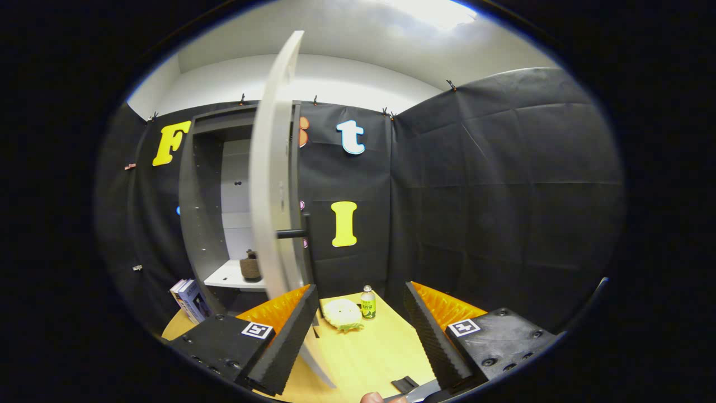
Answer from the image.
Compute the depth of the point at (491, 141) in camera coordinates. (in centimeters) Round it. Return JSON.
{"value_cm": 56}
Distance of the point at (325, 87) from the lens, in centimeters? Round it. Return JSON.
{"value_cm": 93}
Tell me the distance from the camera to the point at (508, 151). (in centimeters) Round it. Return JSON.
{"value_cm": 50}
Estimate how far from the lens the point at (221, 144) is. (in centimeters) Round it. Return JSON.
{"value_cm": 54}
please estimate depth for the point at (384, 330)
(in centimeters) Round it. Return JSON.
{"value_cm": 52}
